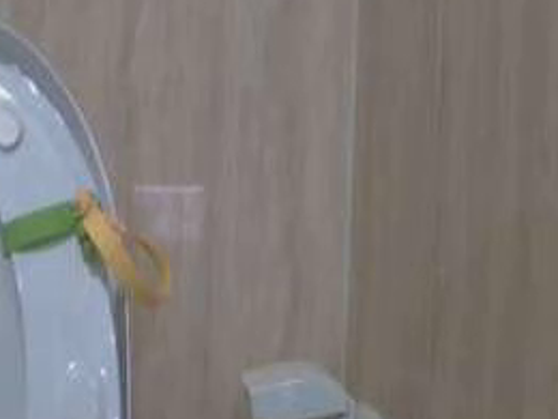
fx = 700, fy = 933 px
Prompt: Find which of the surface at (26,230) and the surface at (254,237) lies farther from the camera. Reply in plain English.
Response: The surface at (254,237) is deeper.

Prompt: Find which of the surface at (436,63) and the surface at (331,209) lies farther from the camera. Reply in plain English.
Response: The surface at (331,209) is deeper.

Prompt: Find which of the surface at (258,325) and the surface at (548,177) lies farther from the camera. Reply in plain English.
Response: The surface at (258,325) is deeper.

